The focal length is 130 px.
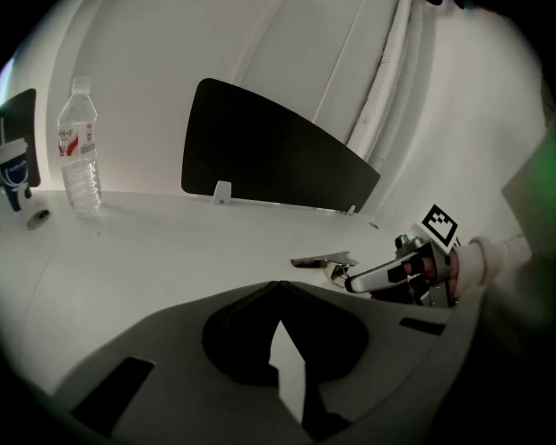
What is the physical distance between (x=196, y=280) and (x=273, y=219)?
23.1cm

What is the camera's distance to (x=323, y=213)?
0.53 m

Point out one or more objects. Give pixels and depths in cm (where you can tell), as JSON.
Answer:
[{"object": "clip", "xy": [323, 260], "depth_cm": 25.4}, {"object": "water bottle", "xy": [80, 144]}, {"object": "black panel", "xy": [268, 152], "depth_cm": 29.4}]

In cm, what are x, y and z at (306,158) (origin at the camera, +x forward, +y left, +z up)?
(34.8, -7.8, 17.8)

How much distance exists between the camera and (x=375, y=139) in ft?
1.51

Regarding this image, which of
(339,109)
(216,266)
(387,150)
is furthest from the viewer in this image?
(387,150)

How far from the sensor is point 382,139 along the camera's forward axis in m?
0.52

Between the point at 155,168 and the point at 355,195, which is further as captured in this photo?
the point at 355,195

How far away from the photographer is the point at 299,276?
0.23 meters

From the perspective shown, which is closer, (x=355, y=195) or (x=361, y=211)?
(x=355, y=195)

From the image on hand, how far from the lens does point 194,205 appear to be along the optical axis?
0.28 m

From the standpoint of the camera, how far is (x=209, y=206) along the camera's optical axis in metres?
0.30

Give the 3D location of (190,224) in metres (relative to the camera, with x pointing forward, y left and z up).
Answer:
(0.232, 0.166, -0.005)

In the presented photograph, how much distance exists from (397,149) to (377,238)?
0.56m

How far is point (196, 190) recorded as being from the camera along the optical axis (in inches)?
10.86

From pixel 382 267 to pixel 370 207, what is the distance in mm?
815

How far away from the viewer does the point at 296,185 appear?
1.295 ft

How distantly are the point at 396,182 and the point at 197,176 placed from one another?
1.08 metres
